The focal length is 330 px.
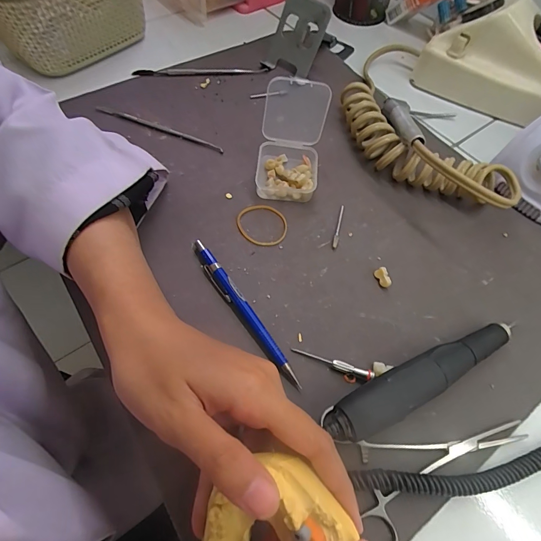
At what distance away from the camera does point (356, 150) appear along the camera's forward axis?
1.124ft

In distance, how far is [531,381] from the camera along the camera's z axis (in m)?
0.243

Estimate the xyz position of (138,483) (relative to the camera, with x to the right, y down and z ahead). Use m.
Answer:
(-0.139, 0.224, 0.351)

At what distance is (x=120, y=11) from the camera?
38.2 centimetres

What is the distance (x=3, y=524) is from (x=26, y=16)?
413mm

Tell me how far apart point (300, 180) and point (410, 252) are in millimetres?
116

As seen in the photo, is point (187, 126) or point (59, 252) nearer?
point (59, 252)

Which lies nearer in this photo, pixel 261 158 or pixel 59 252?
pixel 59 252

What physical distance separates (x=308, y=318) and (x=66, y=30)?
0.393m

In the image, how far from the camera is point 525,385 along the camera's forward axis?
0.241 meters

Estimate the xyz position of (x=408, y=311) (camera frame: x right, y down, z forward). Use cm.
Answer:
(11.0, 3.3, 26.5)

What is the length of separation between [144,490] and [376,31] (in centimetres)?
64.7

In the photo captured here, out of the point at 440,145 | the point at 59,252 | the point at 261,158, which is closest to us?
the point at 59,252

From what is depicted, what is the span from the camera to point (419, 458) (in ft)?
0.707

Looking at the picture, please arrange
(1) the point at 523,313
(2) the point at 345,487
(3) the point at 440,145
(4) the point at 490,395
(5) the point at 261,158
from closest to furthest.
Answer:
(2) the point at 345,487 < (4) the point at 490,395 < (1) the point at 523,313 < (5) the point at 261,158 < (3) the point at 440,145

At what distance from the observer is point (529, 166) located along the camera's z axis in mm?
300

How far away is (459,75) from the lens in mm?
378

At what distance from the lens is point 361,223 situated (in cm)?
30.2

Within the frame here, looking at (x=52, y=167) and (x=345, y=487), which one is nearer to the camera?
(x=345, y=487)

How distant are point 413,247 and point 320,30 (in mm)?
277

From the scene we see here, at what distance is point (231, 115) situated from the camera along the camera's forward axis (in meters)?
0.364

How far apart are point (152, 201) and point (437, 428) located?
284 mm

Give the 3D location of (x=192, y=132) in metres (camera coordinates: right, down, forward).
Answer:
(-0.080, -0.141, 0.340)
